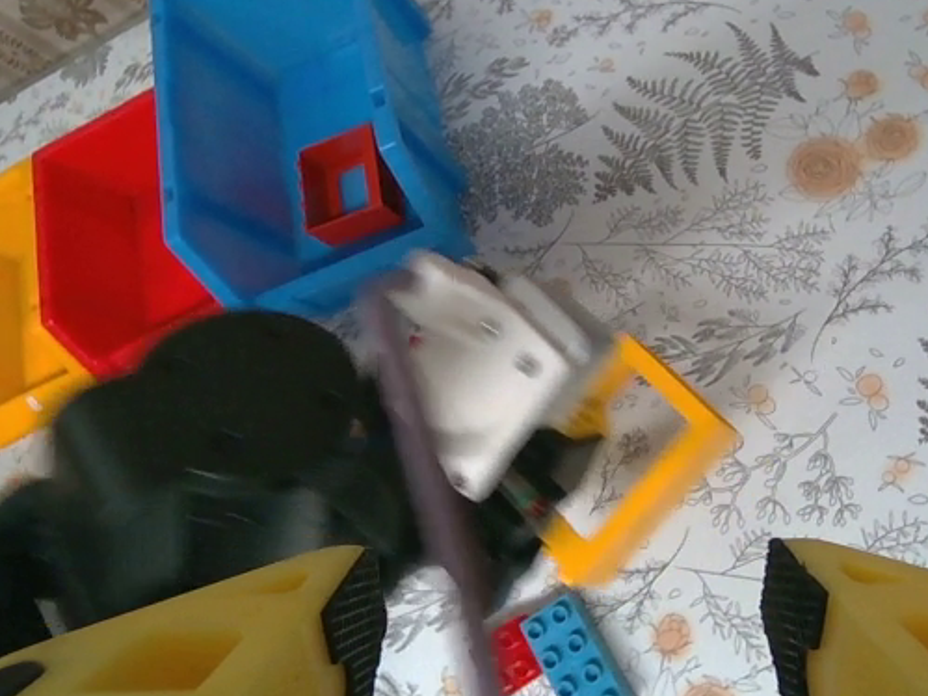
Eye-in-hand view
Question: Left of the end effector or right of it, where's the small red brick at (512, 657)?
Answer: left

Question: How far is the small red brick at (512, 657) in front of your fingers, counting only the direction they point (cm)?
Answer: Close to 20.2 centimetres.

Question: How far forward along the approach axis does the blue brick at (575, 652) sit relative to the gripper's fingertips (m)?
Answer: 0.191 metres ahead.

